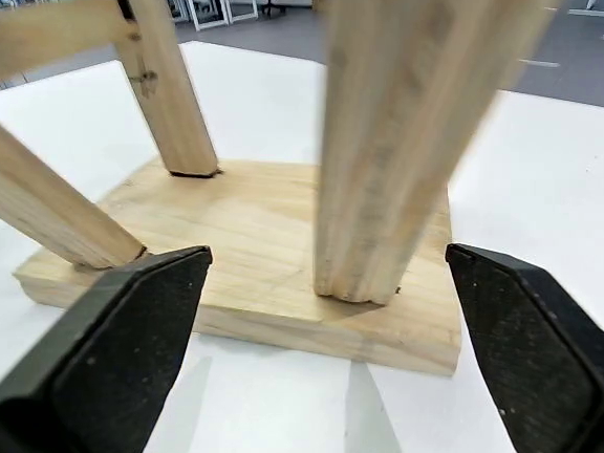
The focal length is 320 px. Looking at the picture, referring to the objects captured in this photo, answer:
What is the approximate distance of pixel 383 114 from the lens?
0.074 meters

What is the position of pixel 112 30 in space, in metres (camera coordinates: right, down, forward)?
(-0.101, -0.105, 0.181)

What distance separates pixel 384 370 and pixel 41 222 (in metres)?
0.170

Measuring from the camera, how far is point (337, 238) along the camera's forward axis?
11.1 cm

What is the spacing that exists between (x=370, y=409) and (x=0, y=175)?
0.171m

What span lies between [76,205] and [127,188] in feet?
0.358

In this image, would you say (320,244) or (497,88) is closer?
(497,88)

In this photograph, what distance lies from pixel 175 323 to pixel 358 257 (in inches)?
2.51

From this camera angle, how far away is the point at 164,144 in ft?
0.785

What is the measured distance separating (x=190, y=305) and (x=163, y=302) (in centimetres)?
1.5

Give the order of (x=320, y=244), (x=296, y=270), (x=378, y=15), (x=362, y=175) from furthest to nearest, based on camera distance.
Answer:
(x=296, y=270) > (x=320, y=244) > (x=362, y=175) > (x=378, y=15)

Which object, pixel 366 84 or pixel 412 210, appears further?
pixel 412 210

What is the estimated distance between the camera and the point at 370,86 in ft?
0.228

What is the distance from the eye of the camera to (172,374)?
0.259 ft

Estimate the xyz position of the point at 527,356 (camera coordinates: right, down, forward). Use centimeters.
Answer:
(4.4, 2.5, 5.8)

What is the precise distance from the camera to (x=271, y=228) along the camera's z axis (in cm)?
19.2

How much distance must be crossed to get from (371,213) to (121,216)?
0.626 feet

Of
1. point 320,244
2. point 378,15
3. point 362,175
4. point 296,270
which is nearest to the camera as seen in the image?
point 378,15

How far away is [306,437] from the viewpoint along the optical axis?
4.97 inches

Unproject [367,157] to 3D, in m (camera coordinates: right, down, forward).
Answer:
(0.017, -0.018, 0.084)

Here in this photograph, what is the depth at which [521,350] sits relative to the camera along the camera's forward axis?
0.060 meters

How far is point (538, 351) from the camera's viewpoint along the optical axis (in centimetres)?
5.6
